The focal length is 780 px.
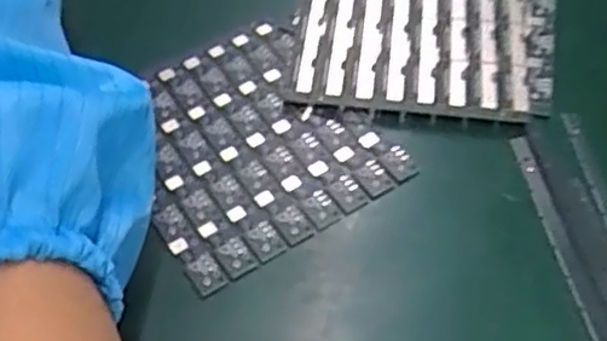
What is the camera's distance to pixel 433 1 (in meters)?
0.347

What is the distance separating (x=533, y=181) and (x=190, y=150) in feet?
0.430

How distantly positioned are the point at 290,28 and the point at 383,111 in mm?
62

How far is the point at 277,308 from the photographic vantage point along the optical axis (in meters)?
0.263

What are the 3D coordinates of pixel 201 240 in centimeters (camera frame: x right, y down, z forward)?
(-3.7, 2.5, 27.9)

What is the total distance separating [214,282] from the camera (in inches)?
10.59

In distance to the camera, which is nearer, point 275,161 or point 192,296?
point 192,296

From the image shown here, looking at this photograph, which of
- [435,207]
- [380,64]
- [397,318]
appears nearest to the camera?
[397,318]

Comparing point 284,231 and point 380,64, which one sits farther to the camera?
point 380,64

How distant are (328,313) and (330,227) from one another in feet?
0.113

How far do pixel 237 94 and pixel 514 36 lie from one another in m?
0.120

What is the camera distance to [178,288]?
0.269 meters

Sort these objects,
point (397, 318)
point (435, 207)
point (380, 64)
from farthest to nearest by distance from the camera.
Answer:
1. point (380, 64)
2. point (435, 207)
3. point (397, 318)

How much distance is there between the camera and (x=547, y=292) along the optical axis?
26.8 cm

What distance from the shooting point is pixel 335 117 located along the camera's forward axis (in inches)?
12.29

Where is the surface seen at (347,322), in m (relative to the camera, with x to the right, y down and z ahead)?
(0.014, 0.050, 0.260)

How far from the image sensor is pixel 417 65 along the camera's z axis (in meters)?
0.322

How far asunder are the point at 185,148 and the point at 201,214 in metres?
0.032

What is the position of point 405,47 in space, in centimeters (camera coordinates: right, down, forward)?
(4.3, -5.2, 33.3)

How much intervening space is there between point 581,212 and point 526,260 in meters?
0.031

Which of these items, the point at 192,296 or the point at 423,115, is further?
the point at 423,115

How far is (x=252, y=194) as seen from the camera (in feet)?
0.951

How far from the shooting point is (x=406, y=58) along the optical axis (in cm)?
32.7
